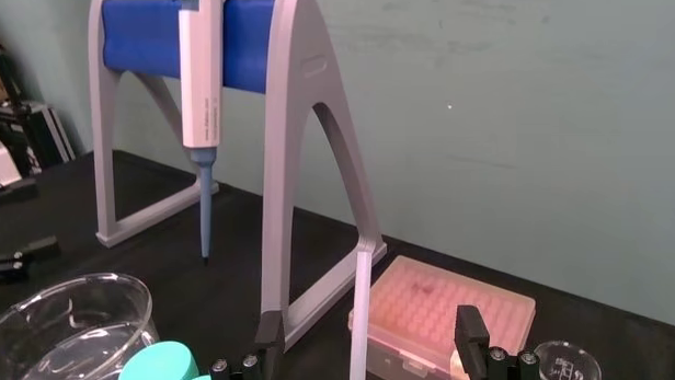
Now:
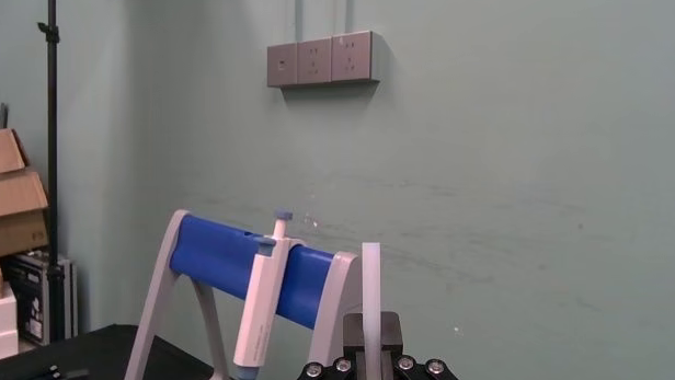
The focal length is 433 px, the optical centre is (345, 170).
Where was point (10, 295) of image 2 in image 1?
[0, 147]
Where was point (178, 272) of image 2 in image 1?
[116, 70]
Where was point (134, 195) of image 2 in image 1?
[84, 21]
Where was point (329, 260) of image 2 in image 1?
[271, 3]
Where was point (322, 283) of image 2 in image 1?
[267, 34]
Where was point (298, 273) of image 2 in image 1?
[239, 31]
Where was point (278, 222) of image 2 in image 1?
out of view
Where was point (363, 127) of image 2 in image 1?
out of view
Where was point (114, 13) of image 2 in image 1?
out of view
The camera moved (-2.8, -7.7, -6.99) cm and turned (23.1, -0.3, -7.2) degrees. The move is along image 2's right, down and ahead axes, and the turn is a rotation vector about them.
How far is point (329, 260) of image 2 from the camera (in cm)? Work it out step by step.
Match in image 1: (271, 3)
Lens distortion: small
Corrected for the turn = (271, 3) rotated by (-23.1, 0.3, 7.2) degrees = (288, 178)
Disparity in y = 178 - 260 = -82 px
Pixels from centre = 178 - 170 = 8 px
Depth = (focal length · move down - pixels from centre · move ahead) / disparity = (433 · (-7.7) - 8 · (-6.99)) / (-82) = (-3334.1 - (-55.92)) / (-82) = -3278.18 / (-82) = 40.0 cm
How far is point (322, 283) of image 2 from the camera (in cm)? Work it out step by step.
Match in image 1: (267, 34)
Lens distortion: small
Corrected for the turn = (267, 34) rotated by (-23.1, 0.3, 7.2) degrees = (279, 204)
Disparity in y = 204 - 283 = -79 px
Pixels from centre = 204 - 170 = 34 px
Depth = (focal length · move down - pixels from centre · move ahead) / disparity = (433 · (-7.7) - 34 · (-6.99)) / (-79) = (-3334.1 - (-237.66)) / (-79) = -3096.44 / (-79) = 39.2 cm
